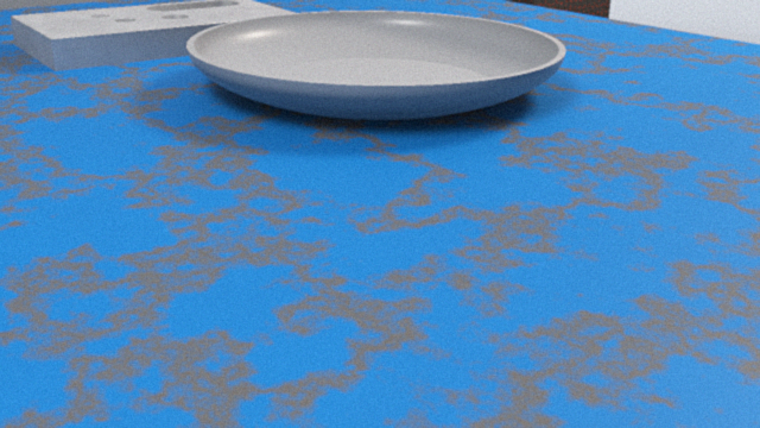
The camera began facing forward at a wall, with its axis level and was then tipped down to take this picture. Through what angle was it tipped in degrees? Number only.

22

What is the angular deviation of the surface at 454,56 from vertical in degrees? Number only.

67

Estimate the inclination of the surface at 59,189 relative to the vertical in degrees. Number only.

90

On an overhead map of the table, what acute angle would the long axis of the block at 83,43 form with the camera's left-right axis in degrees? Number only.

36

